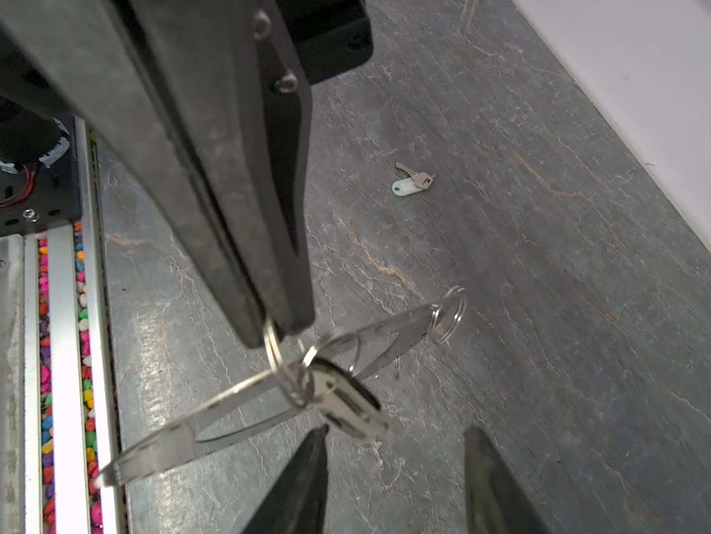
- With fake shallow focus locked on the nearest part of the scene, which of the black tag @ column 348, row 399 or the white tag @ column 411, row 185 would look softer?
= the white tag
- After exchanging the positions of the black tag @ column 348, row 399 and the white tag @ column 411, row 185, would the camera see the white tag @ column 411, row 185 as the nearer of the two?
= yes
